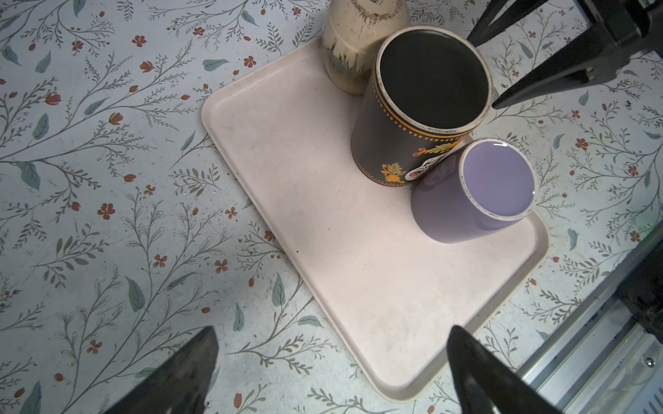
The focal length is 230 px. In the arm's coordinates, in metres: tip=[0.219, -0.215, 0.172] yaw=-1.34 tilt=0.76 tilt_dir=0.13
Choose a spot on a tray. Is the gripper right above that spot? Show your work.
Tray: at (394, 285)
Where the gripper would land: (318, 304)
Gap right in the image: about 0.085 m
Gap up in the image: about 0.017 m
Image right, in the arm's axes = (cos(yaw), sin(yaw)) = (cos(-1.34), sin(-1.34)) = (0.229, -0.973)
Image up, in the arm's axes = (-sin(yaw), cos(yaw)) = (0.973, 0.229)
Move = gap right * image right + gap up * image up = 0.085 * (0.229, -0.973) + 0.017 * (0.973, 0.229) = (0.036, -0.079) m
New position = tip + move = (0.219, -0.215) + (0.036, -0.079) = (0.255, -0.294) m
Length of the move = sqrt(0.036^2 + (-0.079)^2) = 0.087 m
Lined up (within 0.02 m)? 0.087 >= 0.02, so no
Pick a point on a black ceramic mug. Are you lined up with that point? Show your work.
Black ceramic mug: at (418, 75)
Where the gripper would land: (318, 304)
Gap right in the image: about 0.077 m
Gap up in the image: about 0.175 m
Image right, in the arm's axes = (cos(yaw), sin(yaw)) = (cos(-1.34), sin(-1.34)) = (0.229, -0.973)
Image up, in the arm's axes = (-sin(yaw), cos(yaw)) = (0.973, 0.229)
Move = gap right * image right + gap up * image up = 0.077 * (0.229, -0.973) + 0.175 * (0.973, 0.229) = (0.188, -0.035) m
New position = tip + move = (0.219, -0.215) + (0.188, -0.035) = (0.407, -0.250) m
Length of the move = sqrt(0.188^2 + (-0.035)^2) = 0.191 m
Lined up (within 0.02 m)? 0.191 >= 0.02, so no
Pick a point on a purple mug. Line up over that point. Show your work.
Purple mug: at (475, 194)
Where the gripper would land: (318, 304)
Gap right in the image: about 0.130 m
Gap up in the image: about 0.087 m
Image right, in the arm's axes = (cos(yaw), sin(yaw)) = (cos(-1.34), sin(-1.34)) = (0.229, -0.973)
Image up, in the arm's axes = (-sin(yaw), cos(yaw)) = (0.973, 0.229)
Move = gap right * image right + gap up * image up = 0.130 * (0.229, -0.973) + 0.087 * (0.973, 0.229) = (0.114, -0.107) m
New position = tip + move = (0.219, -0.215) + (0.114, -0.107) = (0.333, -0.322) m
Length of the move = sqrt(0.114^2 + (-0.107)^2) = 0.156 m
Lined up before the move (within 0.02 m)? 0.156 >= 0.02, so no
